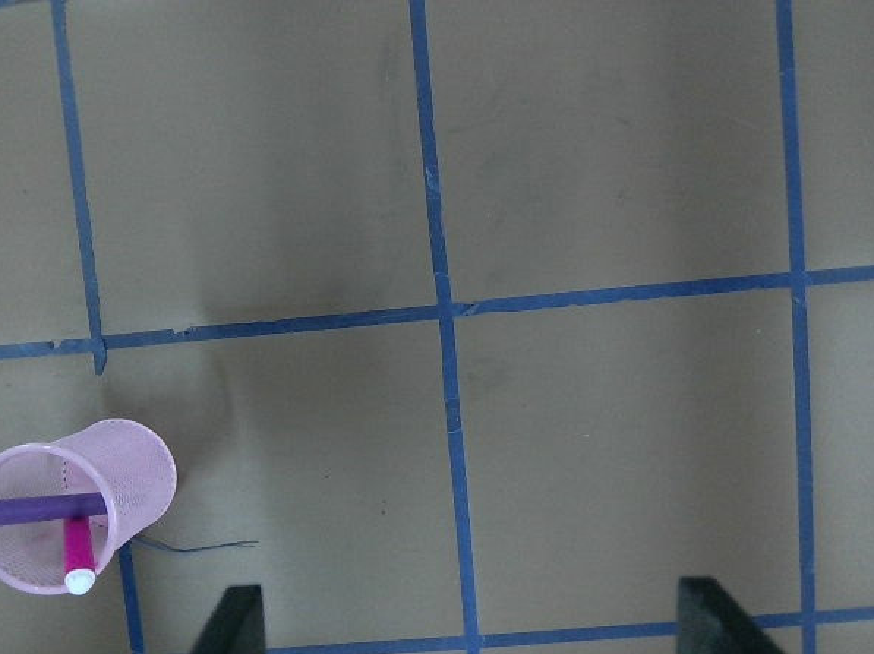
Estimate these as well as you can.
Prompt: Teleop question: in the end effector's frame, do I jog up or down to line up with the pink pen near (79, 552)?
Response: Go down.

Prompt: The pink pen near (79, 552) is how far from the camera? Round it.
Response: 0.39 metres or so.

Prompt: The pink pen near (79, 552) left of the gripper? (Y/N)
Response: Y

